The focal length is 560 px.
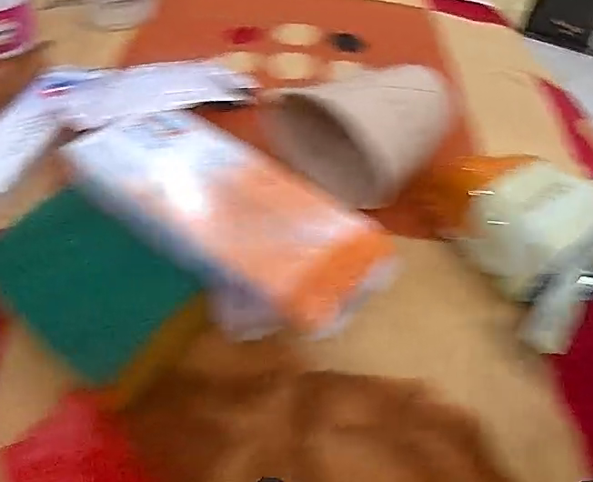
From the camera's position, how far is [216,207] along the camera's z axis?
0.236 metres

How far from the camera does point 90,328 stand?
0.207m

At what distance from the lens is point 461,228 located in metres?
0.279

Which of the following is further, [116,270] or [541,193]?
[541,193]

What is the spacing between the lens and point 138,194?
23.8cm

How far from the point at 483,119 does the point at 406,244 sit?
0.157m

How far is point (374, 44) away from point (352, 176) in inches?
7.54

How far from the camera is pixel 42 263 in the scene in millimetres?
226

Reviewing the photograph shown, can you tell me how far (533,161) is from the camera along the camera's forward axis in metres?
0.288

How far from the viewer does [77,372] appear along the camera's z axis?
0.195 meters

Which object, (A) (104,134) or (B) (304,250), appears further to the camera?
(A) (104,134)

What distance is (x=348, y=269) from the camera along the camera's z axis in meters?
0.224

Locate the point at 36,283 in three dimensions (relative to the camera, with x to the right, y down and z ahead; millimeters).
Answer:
(-111, 12, 219)

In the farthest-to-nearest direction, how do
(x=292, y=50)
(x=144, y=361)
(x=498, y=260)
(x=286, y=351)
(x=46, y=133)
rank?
(x=292, y=50), (x=46, y=133), (x=498, y=260), (x=286, y=351), (x=144, y=361)

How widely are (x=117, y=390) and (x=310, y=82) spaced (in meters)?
0.262

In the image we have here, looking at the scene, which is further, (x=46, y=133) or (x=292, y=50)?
(x=292, y=50)

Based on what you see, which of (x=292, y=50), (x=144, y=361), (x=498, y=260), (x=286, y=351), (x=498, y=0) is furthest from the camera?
(x=498, y=0)

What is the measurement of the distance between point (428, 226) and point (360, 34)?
23.2 centimetres

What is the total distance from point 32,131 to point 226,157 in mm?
136

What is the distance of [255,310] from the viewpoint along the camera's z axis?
23.2cm

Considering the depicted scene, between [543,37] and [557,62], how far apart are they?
19.1cm

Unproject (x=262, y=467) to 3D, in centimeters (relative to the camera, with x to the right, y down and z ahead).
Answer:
(-1.5, 8.5, 20.2)

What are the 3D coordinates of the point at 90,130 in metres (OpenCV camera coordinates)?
(-0.111, -0.062, 0.282)
